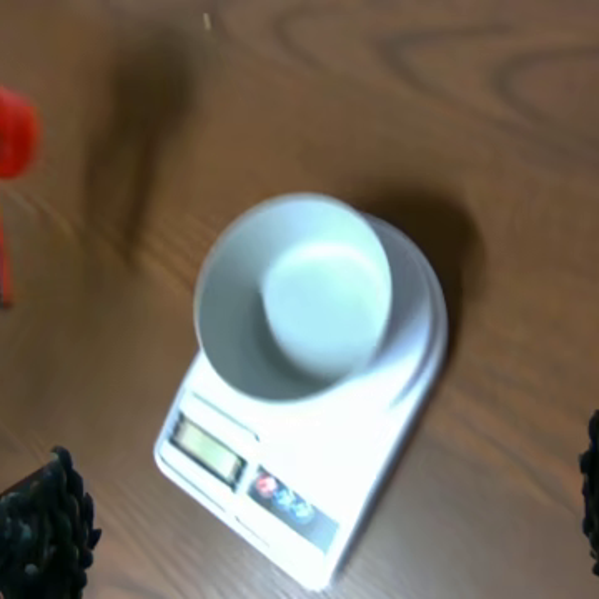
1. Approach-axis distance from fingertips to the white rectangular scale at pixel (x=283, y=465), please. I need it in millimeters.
That'd be 196 mm.
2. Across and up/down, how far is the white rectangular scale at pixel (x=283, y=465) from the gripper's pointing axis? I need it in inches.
The in-plane displacement from the gripper axis to the white rectangular scale at pixel (x=283, y=465) amounts to 0.9 in to the left and 6.7 in down.
